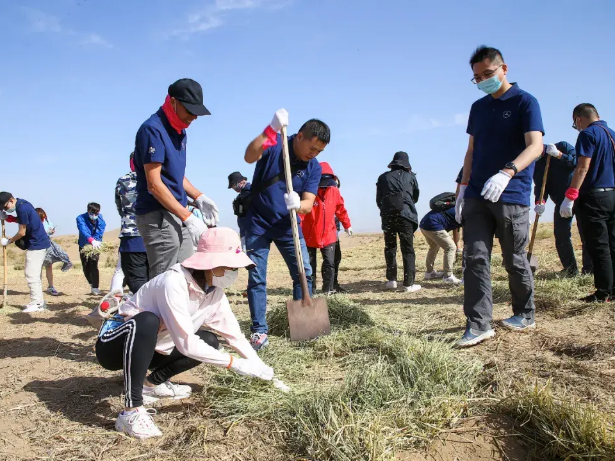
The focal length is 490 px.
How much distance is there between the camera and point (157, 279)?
286 cm

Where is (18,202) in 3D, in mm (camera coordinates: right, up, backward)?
(-4265, 412, -7120)

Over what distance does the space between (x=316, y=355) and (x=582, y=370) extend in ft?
6.07

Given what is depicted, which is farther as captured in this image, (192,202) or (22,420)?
(192,202)

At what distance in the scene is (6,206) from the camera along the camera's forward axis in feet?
23.4

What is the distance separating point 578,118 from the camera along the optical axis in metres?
5.56

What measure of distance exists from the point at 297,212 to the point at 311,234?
2.63 meters

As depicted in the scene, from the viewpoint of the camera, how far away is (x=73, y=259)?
2121 centimetres

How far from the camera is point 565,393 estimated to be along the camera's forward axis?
2904 millimetres

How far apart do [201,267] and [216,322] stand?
20.1 inches

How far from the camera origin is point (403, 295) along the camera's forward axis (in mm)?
6805

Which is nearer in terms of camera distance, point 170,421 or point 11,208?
point 170,421

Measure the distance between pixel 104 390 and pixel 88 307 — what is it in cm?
437

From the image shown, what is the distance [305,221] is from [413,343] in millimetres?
3779

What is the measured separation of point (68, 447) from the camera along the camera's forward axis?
2.66 m

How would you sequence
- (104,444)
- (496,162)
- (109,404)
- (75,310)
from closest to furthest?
(104,444) → (109,404) → (496,162) → (75,310)

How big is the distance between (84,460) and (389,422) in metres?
1.60

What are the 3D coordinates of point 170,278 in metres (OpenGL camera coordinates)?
(-0.77, -0.27, -2.72)

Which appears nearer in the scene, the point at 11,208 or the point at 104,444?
the point at 104,444

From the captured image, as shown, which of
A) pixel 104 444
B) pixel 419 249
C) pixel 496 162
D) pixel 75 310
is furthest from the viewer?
pixel 419 249

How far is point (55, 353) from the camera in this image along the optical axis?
454 cm

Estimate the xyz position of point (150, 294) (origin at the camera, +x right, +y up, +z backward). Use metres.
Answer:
(-0.92, -0.37, -2.85)

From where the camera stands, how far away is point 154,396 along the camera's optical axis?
3.17 meters
